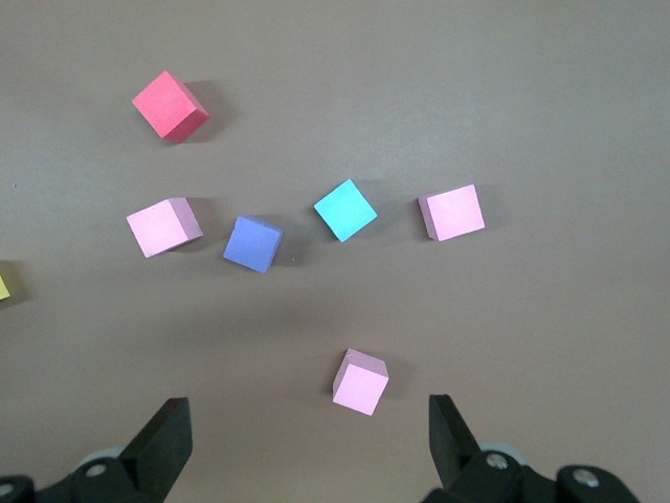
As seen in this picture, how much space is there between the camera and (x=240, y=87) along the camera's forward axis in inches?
21.99

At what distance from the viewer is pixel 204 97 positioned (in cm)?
56.1

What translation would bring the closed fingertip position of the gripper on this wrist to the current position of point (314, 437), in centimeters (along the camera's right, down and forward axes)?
(-2.5, 22.9, 46.9)

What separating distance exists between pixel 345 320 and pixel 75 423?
459 millimetres

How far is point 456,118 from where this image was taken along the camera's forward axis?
562 millimetres

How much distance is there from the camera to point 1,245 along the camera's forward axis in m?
0.593

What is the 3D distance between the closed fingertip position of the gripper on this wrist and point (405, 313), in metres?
0.454

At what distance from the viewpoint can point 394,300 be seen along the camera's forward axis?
59.9 cm

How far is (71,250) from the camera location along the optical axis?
1.947 feet

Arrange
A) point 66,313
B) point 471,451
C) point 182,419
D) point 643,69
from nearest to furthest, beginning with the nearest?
point 471,451 → point 182,419 → point 643,69 → point 66,313

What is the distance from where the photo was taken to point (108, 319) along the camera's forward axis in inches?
23.93

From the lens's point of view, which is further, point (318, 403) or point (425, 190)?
point (318, 403)

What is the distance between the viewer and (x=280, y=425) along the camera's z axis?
2.069 ft

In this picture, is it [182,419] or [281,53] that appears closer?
[182,419]

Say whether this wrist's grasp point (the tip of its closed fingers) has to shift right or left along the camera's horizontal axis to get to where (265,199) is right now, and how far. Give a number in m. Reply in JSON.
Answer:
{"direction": "left", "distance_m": 0.092}

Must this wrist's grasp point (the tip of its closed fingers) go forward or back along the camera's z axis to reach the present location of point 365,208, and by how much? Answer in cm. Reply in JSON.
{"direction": "forward", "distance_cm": 35.8}

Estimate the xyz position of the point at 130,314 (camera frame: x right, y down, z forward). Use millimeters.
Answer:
(-312, 93, 607)

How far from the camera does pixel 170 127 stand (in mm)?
508

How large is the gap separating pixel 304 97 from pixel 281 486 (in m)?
0.598

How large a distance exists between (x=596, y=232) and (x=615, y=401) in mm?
269

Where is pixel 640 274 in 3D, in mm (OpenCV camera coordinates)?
(445, 31, 590)

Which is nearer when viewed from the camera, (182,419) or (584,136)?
(182,419)

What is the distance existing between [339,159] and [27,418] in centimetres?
63.1

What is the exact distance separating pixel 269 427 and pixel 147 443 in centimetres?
56.3

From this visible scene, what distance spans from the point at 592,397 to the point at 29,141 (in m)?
0.915

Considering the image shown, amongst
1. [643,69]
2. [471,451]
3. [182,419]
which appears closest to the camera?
[471,451]

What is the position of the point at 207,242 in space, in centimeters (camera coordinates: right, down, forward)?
(-18.9, -1.5, 59.0)
